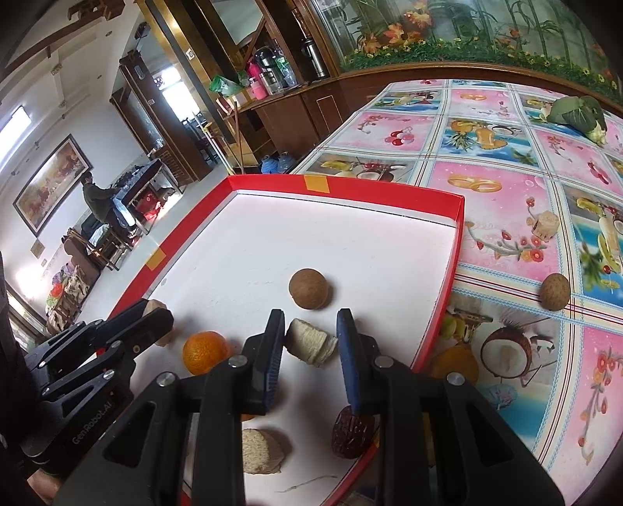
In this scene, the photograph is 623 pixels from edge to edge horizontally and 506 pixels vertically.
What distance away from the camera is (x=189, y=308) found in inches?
7.45

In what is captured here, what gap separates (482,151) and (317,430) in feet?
0.981

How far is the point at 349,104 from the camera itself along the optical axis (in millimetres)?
1210

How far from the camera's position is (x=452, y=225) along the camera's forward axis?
148 mm

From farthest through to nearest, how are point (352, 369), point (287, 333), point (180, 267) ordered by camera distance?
point (180, 267), point (287, 333), point (352, 369)

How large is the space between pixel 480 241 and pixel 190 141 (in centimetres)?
388.7

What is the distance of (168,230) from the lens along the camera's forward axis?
256.6 cm

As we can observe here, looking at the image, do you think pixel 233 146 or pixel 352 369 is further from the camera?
pixel 233 146

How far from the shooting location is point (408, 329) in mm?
120

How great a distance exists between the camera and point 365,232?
176mm

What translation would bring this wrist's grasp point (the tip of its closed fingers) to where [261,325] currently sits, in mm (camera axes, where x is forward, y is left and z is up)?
(25, 33, -9)

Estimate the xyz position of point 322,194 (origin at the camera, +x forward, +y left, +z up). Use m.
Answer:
(0.211, -0.012, 0.056)

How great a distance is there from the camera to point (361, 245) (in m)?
0.170

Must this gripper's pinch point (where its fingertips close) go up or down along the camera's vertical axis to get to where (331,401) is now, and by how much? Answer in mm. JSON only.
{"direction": "down", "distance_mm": 39}

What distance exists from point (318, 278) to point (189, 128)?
3.968 meters

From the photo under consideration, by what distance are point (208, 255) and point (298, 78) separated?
59.17 inches

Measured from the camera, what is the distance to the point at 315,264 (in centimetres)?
17.3

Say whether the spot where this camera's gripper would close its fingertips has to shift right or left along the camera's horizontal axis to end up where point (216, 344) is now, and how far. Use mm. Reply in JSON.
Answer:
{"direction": "left", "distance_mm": 55}

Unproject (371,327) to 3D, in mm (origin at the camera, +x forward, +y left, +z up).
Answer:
(129, -36, -40)

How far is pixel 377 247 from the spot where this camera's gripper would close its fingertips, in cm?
7.3

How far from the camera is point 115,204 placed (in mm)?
2402

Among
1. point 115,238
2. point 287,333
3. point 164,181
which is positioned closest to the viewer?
point 287,333

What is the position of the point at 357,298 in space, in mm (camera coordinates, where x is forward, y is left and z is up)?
(144, -30, -26)

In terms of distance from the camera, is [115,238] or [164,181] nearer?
[115,238]

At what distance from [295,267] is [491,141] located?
0.906 feet

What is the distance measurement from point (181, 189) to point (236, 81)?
8.036 ft

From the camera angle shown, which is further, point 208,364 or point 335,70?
point 335,70
